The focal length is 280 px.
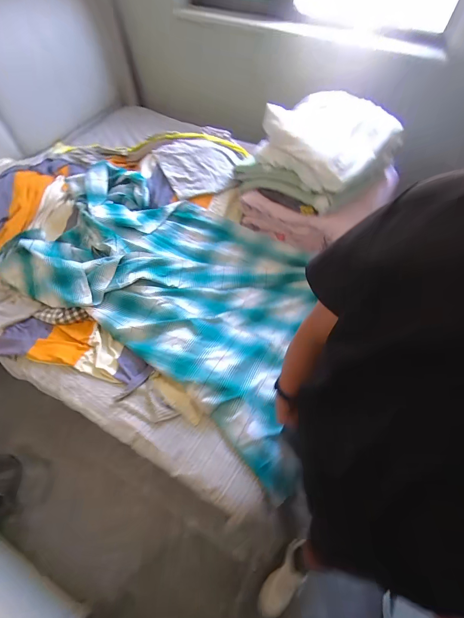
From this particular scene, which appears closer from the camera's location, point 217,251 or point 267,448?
point 267,448

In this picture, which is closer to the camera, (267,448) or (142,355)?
(267,448)

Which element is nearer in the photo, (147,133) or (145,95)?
(147,133)

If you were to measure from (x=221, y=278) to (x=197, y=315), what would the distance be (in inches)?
7.76

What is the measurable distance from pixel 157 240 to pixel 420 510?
1.150 metres

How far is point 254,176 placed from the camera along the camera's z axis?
1143 millimetres

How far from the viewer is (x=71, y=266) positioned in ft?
3.407

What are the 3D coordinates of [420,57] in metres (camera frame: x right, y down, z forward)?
(0.730, -0.972, 1.130)

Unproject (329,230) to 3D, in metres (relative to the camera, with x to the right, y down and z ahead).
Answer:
(0.378, -0.299, 1.092)

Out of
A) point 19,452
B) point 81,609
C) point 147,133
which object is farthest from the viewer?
point 147,133

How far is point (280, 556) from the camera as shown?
3.672ft

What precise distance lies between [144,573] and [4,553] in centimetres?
49.9

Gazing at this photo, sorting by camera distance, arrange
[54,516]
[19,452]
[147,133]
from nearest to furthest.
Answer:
[54,516]
[19,452]
[147,133]

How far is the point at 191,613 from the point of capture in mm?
957

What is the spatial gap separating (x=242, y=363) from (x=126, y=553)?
0.919 meters

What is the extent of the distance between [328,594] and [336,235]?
54.08 inches

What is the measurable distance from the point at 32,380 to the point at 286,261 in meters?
1.056

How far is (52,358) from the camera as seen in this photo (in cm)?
95.3

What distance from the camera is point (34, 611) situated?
2.557ft

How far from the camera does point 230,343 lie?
97.9cm

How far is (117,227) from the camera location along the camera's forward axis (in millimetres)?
1133

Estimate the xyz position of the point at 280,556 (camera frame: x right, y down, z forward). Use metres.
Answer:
(0.204, 1.047, 1.119)

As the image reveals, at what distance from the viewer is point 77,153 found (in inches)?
53.07
